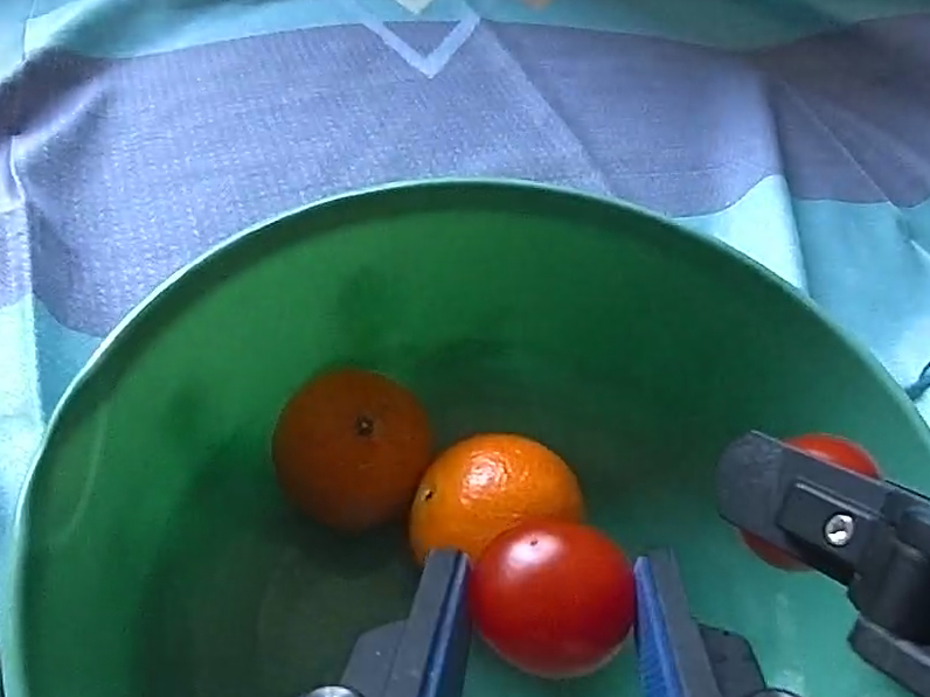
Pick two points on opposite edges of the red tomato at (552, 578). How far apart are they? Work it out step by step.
Physical size: about 2.8 cm
Opposite edges: (552, 520), (552, 677)
Size in the image = 677 - 520 = 157 px
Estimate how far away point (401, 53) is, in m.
0.320
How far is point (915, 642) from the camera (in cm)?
6.7
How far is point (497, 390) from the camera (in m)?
0.212
